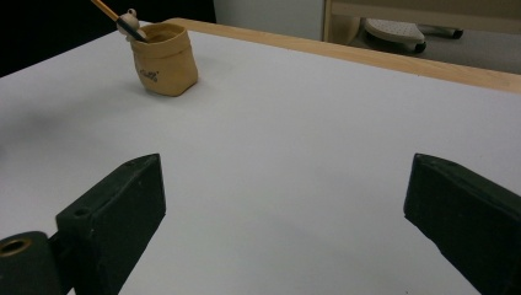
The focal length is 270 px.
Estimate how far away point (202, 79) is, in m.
0.398
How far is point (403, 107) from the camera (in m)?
0.308
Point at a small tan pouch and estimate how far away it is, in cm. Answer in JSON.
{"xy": [164, 55], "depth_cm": 33.1}
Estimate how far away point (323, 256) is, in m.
0.191
